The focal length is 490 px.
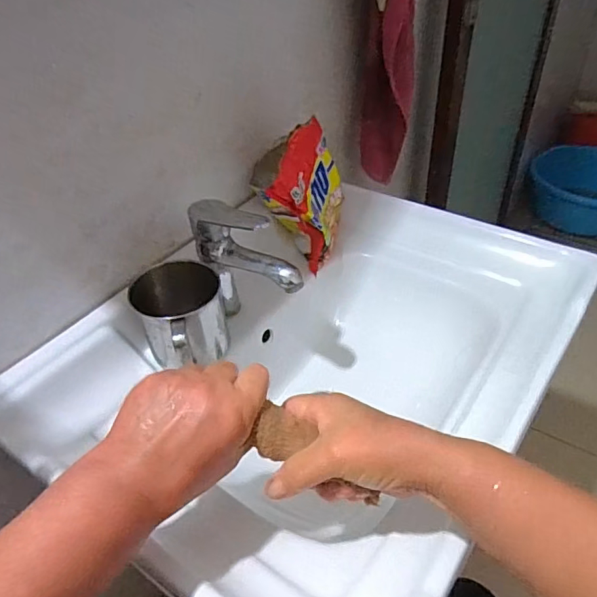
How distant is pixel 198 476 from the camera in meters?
0.342

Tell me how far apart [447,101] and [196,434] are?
3.193ft

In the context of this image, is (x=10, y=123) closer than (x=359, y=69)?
Yes

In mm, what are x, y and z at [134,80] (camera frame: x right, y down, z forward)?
(-177, -233, 569)

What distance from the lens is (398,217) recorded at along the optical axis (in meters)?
0.757

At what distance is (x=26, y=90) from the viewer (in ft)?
1.593

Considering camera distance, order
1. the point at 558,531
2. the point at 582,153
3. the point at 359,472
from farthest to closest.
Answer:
the point at 582,153 > the point at 359,472 > the point at 558,531

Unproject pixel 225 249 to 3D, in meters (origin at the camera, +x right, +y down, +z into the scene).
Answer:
(-0.087, -0.056, 0.604)

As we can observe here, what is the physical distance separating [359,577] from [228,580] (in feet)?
0.361

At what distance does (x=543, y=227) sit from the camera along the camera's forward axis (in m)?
2.126

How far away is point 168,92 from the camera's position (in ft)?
1.995

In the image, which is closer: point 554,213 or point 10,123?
point 10,123

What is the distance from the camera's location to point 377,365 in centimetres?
71.7

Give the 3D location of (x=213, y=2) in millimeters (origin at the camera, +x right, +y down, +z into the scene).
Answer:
(-98, -343, 622)

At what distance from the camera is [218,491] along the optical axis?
481mm

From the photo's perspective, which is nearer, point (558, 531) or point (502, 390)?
point (558, 531)

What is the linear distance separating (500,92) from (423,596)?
1.640 meters

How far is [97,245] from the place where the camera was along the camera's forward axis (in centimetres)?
58.3

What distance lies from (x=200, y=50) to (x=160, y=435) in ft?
1.588

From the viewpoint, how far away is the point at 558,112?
95.76 inches

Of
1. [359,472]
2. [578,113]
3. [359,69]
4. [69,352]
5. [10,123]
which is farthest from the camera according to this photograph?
[578,113]

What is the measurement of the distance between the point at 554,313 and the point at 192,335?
0.438 m

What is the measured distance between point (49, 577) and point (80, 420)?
29.8 centimetres
